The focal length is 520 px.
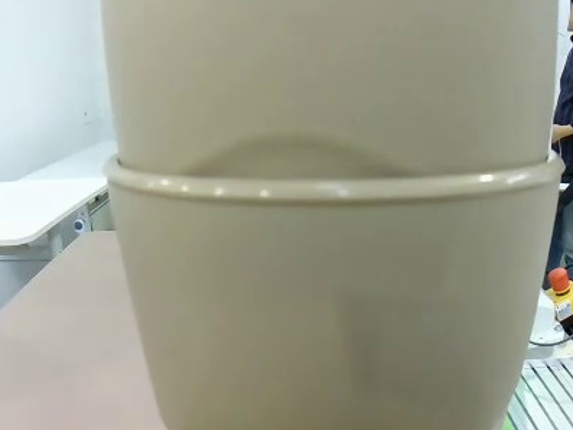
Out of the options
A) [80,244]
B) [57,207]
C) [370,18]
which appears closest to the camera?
[370,18]

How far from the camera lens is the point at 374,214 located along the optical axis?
2.39 inches

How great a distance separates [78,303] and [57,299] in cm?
4.3

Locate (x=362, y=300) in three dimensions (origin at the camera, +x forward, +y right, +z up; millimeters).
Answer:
(64, 10, -11)

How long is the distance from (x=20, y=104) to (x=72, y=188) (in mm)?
1186

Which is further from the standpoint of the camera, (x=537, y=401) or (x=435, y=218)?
(x=537, y=401)

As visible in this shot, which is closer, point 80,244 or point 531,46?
point 531,46

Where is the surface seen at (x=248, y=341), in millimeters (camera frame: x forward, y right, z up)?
(69, -5, -17)

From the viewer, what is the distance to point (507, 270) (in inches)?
2.68

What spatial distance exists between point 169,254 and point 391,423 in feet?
0.131

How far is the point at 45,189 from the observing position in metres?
1.439

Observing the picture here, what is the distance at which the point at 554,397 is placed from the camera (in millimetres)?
691

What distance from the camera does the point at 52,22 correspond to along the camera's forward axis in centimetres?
259.9

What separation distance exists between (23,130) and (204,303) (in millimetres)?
2655

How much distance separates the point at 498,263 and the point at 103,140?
3553 mm

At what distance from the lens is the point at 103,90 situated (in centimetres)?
336.9

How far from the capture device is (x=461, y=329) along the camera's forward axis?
0.068 metres

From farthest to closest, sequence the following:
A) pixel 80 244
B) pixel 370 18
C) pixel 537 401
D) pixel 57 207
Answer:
pixel 57 207, pixel 80 244, pixel 537 401, pixel 370 18

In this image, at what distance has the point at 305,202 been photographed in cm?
6.1

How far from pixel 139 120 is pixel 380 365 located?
0.046 meters

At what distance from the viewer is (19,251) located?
1.083m

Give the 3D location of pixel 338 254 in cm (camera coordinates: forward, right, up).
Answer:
(6.2, 0.6, -0.5)
